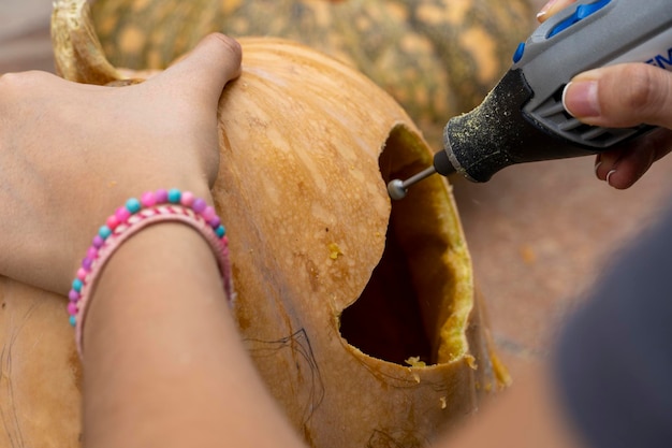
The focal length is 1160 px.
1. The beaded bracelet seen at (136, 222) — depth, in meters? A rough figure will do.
0.41 m
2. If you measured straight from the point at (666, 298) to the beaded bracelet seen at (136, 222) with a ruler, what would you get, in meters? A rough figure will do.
0.18 m
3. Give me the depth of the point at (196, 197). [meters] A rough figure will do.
0.42 m
